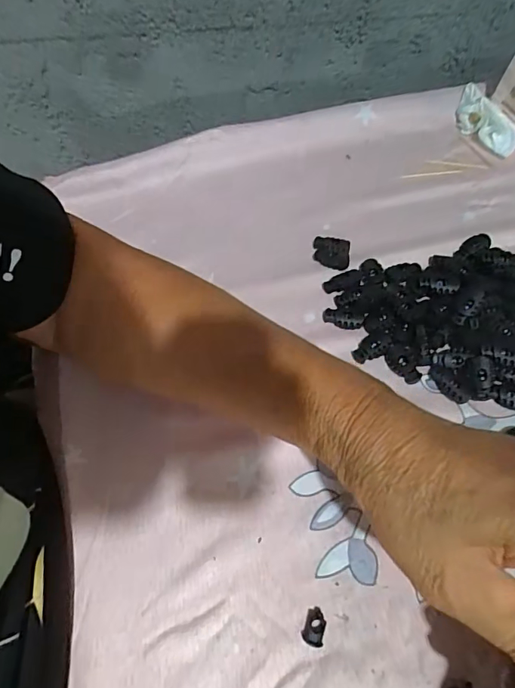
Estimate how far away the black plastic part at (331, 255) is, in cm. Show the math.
Edges: (313, 253), (349, 253)
Real size ≈ 2.9 cm
Size in the image = 349 - 313 = 36 px
Focal length ≈ 470 px
Distance from the camera = focal length × real size / size in the image = 470 × 2.9 / 36 = 37.9 cm
